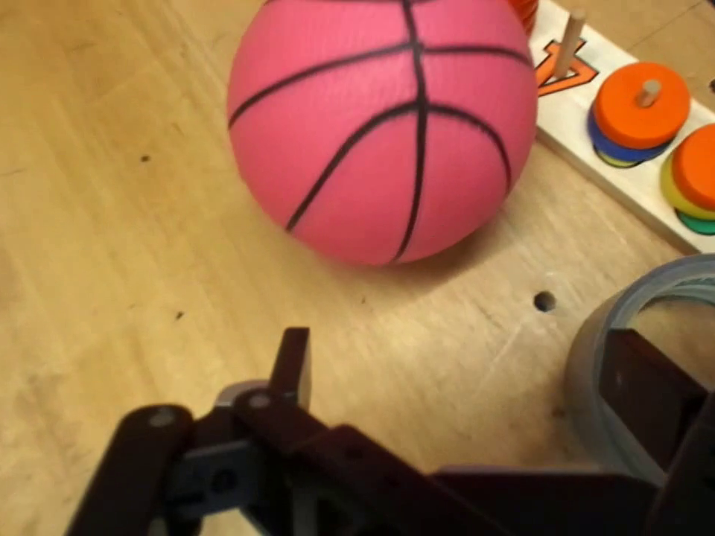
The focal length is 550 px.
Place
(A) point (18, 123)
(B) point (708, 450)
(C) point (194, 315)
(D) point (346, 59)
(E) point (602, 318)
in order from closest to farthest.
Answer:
(B) point (708, 450) → (D) point (346, 59) → (E) point (602, 318) → (C) point (194, 315) → (A) point (18, 123)

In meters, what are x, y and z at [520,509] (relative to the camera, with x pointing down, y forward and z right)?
(0.039, 0.088, 0.026)

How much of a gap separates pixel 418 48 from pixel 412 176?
38 mm

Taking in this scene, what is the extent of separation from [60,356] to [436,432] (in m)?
0.20

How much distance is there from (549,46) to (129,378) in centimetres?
26.3

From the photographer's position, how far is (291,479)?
0.316 feet

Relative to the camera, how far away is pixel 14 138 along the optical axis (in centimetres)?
32.5

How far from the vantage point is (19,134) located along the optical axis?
1.068ft

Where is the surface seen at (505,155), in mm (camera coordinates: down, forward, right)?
(-38, 187, 50)

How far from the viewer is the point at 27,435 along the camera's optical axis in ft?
0.90

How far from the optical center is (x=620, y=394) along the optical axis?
0.494 feet

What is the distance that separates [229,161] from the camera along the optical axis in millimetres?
296

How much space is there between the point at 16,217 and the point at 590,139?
12.10 inches

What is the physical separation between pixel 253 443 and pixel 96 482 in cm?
2.9

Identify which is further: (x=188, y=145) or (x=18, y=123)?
(x=18, y=123)

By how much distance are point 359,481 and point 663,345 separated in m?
0.20

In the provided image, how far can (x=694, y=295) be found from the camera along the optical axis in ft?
0.76

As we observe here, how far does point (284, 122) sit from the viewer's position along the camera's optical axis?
0.572ft

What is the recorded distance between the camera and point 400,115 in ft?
0.55

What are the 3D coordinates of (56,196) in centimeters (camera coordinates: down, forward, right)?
(-4.0, 30.9, -17.0)

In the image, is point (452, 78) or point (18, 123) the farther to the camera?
point (18, 123)

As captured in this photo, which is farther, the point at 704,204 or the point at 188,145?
the point at 188,145

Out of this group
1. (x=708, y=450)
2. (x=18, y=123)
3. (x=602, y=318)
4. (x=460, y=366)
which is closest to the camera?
(x=708, y=450)
